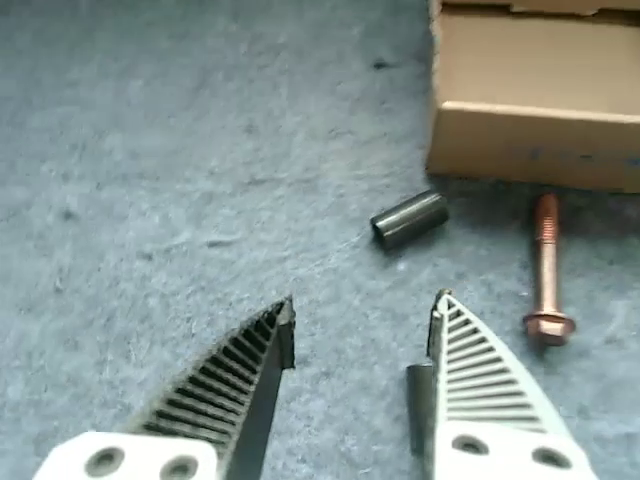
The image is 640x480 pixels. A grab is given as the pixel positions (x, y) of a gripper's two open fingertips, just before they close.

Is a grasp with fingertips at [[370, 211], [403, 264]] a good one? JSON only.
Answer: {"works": true}

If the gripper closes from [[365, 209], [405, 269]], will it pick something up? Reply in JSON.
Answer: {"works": true}

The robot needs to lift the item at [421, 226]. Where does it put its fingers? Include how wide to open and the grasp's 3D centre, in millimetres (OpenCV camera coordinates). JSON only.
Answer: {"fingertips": [[377, 208], [421, 256]], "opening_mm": 33, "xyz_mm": [38, -4, 219]}

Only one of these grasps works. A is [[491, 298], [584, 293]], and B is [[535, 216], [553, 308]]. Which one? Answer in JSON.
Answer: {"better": "A", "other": "too_narrow"}

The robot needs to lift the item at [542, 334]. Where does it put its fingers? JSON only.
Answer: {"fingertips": [[518, 276], [572, 285]]}

